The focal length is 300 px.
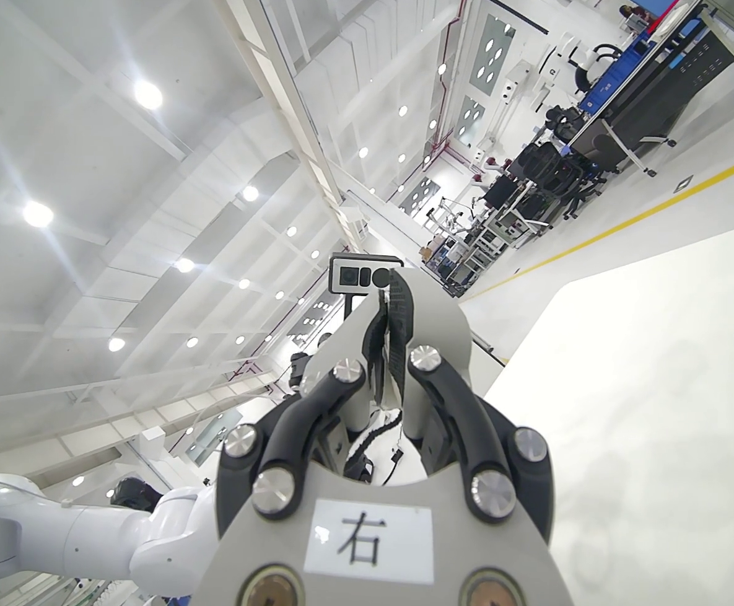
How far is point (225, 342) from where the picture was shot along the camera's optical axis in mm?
5886

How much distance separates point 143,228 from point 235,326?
313.6 cm

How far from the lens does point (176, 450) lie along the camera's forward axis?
225.98 inches

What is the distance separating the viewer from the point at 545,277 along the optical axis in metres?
3.153

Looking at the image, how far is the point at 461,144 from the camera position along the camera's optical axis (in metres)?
6.088

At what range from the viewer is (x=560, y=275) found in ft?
9.172

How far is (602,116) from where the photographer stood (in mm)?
2430

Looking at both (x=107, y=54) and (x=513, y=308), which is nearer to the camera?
(x=107, y=54)

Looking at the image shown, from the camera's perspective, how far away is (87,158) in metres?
2.329

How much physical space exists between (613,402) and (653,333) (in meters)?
0.085

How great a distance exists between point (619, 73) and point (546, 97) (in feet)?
6.900

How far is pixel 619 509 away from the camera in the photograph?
0.669ft

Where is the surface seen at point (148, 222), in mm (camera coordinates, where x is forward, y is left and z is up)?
(2945, 2244, 834)

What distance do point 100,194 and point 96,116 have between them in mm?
717

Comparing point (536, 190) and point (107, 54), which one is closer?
point (107, 54)

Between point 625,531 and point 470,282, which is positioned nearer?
point 625,531

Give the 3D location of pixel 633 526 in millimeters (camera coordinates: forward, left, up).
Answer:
(187, -182, -154)

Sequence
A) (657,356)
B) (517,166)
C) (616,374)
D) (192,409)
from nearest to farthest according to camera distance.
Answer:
1. (657,356)
2. (616,374)
3. (517,166)
4. (192,409)

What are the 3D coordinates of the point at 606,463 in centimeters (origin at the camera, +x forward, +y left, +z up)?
(24.1, -20.4, -13.7)

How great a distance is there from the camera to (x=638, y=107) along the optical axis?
219.5cm

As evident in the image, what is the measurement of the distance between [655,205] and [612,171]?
191.5 cm

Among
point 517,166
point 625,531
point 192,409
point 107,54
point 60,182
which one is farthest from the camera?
point 192,409

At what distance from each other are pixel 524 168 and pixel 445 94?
3.068m
